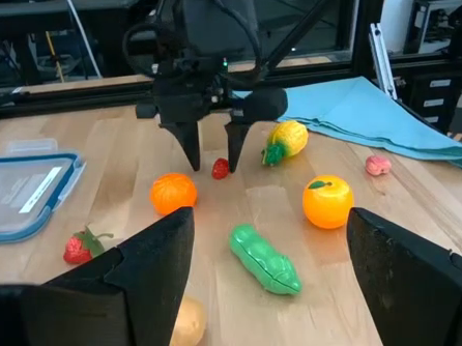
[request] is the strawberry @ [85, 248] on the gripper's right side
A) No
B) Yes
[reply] A
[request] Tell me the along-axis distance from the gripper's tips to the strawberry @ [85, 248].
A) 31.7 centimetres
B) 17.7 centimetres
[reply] B
